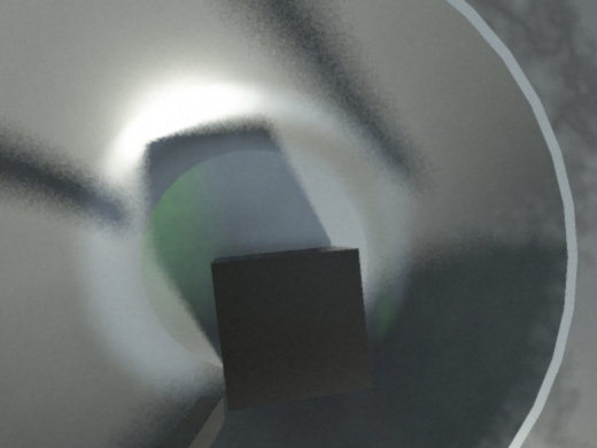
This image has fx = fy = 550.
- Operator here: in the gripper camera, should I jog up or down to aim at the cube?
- Up.
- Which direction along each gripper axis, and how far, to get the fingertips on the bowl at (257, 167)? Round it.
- 5 cm to the left; 6 cm up; 6 cm forward.
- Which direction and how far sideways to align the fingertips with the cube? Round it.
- 3 cm to the left.
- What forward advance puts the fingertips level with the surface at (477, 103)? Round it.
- 4 cm.
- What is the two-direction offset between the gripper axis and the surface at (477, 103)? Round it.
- 2 cm to the right; 7 cm up.
